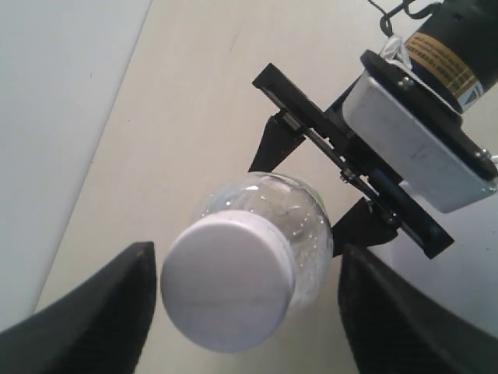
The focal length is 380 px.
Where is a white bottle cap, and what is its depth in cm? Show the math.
Pixel: (229, 278)
Edges: (197, 343), (260, 217)
Apparent size = √((260 − 197)² + (343 − 217)²) = 141 px
True size ≈ 3.7 cm
Distance from the camera = focal length × true size ÷ apparent size = 380 × 3.7 ÷ 141 = 10.0 cm
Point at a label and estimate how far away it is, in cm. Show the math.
Pixel: (433, 54)
Edges: (412, 35), (477, 99)
Apparent size = √((477 − 412)² + (99 − 35)²) = 91 px
True size ≈ 5.2 cm
Distance from the camera = focal length × true size ÷ apparent size = 380 × 5.2 ÷ 91 = 21.7 cm
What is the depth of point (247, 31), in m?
0.450
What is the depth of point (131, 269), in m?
0.097
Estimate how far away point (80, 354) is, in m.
0.069
